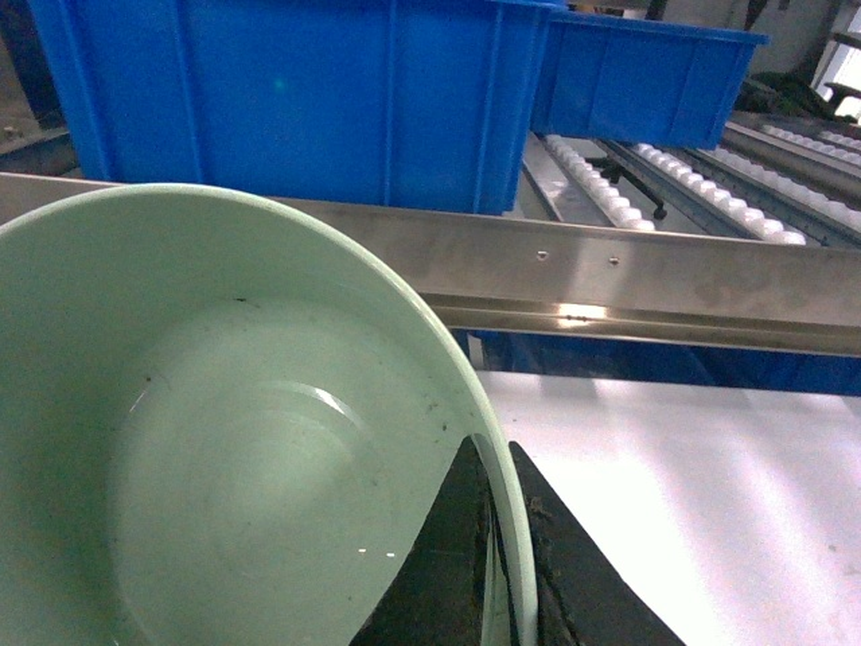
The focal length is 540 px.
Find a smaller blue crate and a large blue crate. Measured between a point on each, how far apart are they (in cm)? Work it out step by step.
Smaller blue crate: pixel (655, 100), depth: about 85.8 cm
Large blue crate: pixel (371, 101), depth: about 36.3 cm
Gap across the image: about 44.6 cm
Depth gap = 85.8 - 36.3 = 49.5 cm
Total distance = sqrt(gap across the image^2 + depth gap^2) = sqrt(44.6^2 + 49.5^2) = 66.6 cm
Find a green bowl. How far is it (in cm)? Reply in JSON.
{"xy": [237, 407], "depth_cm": 12.0}
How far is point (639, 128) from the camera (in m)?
0.885
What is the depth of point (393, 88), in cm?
35.8
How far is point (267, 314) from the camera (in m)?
0.113
